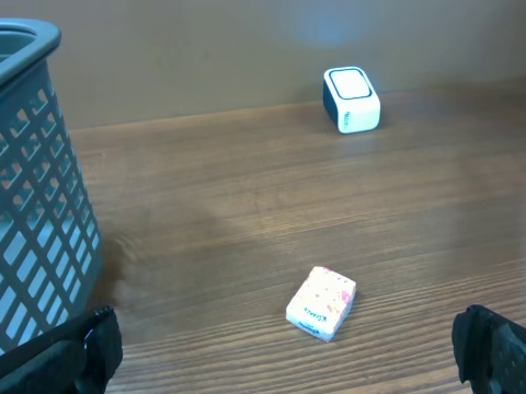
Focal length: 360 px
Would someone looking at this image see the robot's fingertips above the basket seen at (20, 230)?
No.
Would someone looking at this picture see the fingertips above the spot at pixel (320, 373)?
Yes.
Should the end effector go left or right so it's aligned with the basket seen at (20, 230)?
Going by the photo, left.
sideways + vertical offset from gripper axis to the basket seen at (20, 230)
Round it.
Shift 8 inches to the left and 3 inches down.
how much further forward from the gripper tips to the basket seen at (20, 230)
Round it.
About 7 inches.
